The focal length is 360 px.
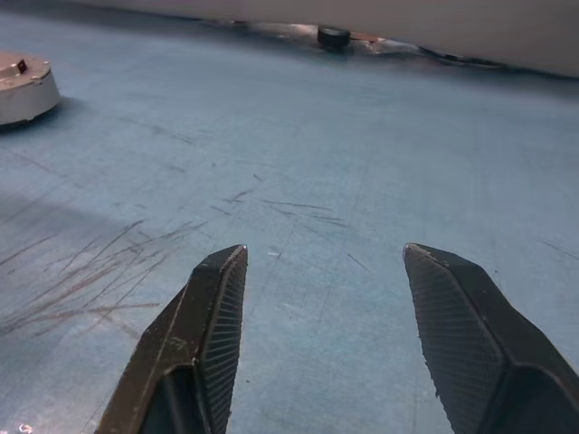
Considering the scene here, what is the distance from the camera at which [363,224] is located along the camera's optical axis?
245 mm

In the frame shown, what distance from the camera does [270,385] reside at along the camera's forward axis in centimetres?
15.9

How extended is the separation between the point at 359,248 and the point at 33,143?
0.909ft

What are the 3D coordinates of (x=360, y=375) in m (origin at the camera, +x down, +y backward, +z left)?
(0.072, -0.162, -0.034)

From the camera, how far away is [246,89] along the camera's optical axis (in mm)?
406

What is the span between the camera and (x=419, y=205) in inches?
10.48

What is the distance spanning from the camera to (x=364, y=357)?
0.169 m

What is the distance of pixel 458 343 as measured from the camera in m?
0.074

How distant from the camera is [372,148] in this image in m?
0.326

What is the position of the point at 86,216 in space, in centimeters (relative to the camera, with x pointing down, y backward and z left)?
(-0.1, -23.2, 13.1)

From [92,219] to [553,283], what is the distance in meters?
0.292

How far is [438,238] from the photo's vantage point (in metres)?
0.241

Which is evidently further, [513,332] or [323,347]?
[323,347]

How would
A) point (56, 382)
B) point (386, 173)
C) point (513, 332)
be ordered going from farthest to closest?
1. point (386, 173)
2. point (56, 382)
3. point (513, 332)

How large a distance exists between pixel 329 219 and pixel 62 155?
21.8cm

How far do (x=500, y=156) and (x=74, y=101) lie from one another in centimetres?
41.9

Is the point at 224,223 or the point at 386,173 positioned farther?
the point at 386,173

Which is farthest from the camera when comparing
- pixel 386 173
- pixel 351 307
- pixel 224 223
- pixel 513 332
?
pixel 386 173

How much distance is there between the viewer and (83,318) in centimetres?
17.5

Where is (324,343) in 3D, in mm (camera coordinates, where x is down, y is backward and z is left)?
(61, -175, -19)

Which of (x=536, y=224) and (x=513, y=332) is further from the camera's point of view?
(x=536, y=224)

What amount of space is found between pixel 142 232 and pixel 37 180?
103mm
